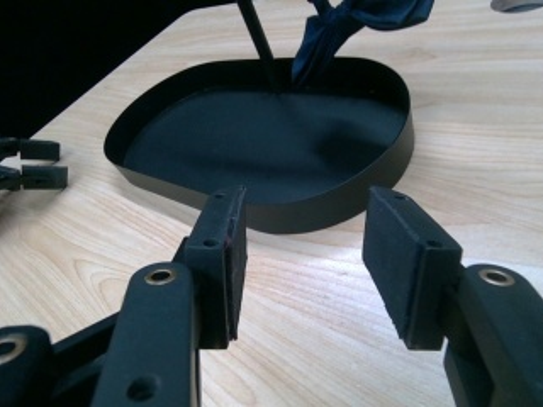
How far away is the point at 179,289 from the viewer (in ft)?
0.22

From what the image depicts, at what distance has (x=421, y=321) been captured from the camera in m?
0.08

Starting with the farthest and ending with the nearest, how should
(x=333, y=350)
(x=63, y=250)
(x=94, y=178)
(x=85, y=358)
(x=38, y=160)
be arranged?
1. (x=38, y=160)
2. (x=94, y=178)
3. (x=63, y=250)
4. (x=333, y=350)
5. (x=85, y=358)

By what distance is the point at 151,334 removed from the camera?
0.06 m

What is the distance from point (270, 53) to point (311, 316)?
0.23m

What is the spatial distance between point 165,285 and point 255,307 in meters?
0.15

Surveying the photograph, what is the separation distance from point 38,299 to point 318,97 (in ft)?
0.91

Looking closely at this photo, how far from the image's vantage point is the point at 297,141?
28.9 centimetres

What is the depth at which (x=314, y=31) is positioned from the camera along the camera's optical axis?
22.7 centimetres

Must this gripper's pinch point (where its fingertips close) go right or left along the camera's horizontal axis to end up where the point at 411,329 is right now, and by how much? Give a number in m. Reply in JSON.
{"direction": "right", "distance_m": 0.020}

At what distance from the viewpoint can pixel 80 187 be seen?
14.90 inches

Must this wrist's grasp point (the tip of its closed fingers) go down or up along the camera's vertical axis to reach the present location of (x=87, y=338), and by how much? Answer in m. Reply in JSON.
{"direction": "down", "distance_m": 0.017}

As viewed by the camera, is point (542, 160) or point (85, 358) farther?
point (542, 160)

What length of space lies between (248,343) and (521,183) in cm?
16.9

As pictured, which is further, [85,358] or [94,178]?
[94,178]

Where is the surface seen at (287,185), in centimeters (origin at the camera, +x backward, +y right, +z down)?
(-26.0, 1.1, -1.3)

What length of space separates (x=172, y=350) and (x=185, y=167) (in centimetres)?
28.5

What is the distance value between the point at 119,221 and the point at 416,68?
10.90 inches

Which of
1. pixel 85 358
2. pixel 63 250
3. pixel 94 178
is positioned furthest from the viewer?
pixel 94 178

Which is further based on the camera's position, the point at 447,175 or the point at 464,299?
the point at 447,175

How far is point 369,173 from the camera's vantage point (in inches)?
8.06

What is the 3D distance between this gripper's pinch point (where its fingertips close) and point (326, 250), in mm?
106

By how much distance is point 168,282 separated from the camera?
6.8 centimetres

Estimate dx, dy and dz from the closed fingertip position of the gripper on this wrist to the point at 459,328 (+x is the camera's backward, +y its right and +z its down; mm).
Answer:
(42, 26, 18)

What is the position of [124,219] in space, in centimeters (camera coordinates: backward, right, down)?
(-31.1, -12.3, 1.3)

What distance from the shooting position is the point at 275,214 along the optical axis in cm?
21.7

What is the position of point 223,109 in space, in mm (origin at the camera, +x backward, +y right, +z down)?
(-368, -48, -94)
